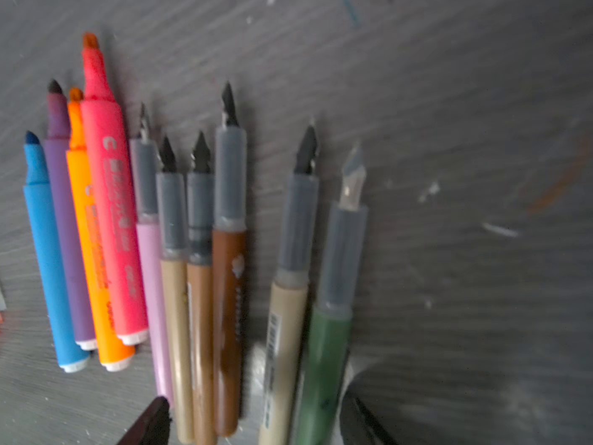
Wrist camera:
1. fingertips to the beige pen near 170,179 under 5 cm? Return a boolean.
false
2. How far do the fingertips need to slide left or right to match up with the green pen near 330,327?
right 2.3 cm
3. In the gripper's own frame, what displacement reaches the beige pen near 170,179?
left 3.1 cm / up 6.1 cm / forward 4.3 cm
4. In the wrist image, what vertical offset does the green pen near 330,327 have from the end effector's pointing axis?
up 2.9 cm
